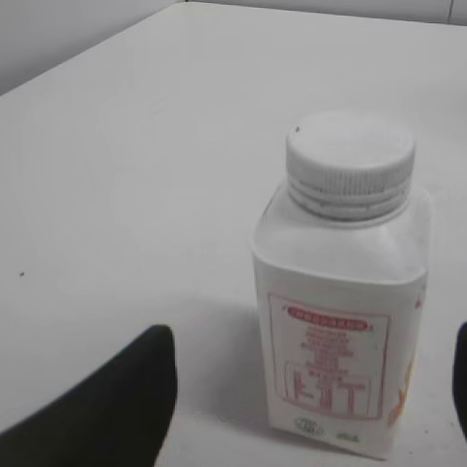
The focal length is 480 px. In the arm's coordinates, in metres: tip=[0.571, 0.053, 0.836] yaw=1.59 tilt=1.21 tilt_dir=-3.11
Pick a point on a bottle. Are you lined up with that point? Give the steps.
Bottle: pixel (339, 341)
Going straight down, the gripper lands: below the picture
Offset right in the picture ≈ 0.007 m
Offset up in the picture ≈ 0.018 m
Picture right, in the arm's axes = (cos(yaw), sin(yaw)) = (cos(1.59), sin(1.59)) = (-0.019, 1.000)
Picture up, in the arm's axes = (-sin(yaw), cos(yaw)) = (-1.000, -0.019)
Move = offset right × picture right + offset up × picture up = 0.007 × (-0.019, 1.000) + 0.018 × (-1.000, -0.019) = (-0.018, 0.007) m
New position = tip + move = (0.571, 0.053) + (-0.018, 0.007) = (0.553, 0.060) m
Length of the move = √((-0.018)² + 0.007²) = 0.019 m
Lined up (within 0.02 m)? 0.019 < 0.02, so yes
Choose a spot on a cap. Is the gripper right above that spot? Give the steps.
Cap: pixel (350, 157)
Going straight down, the gripper lands: below the picture
Offset right in the picture ≈ 0.010 m
Offset up in the picture ≈ 0.041 m
Picture right, in the arm's axes = (cos(yaw), sin(yaw)) = (cos(1.59), sin(1.59)) = (-0.019, 1.000)
Picture up, in the arm's axes = (-sin(yaw), cos(yaw)) = (-1.000, -0.019)
Move = offset right × picture right + offset up × picture up = 0.010 × (-0.019, 1.000) + 0.041 × (-1.000, -0.019) = (-0.041, 0.009) m
New position = tip + move = (0.571, 0.053) + (-0.041, 0.009) = (0.530, 0.062) m
Length of the move = √((-0.041)² + 0.009²) = 0.042 m
Lined up (within 0.02 m)? 0.042 ≥ 0.02, so no
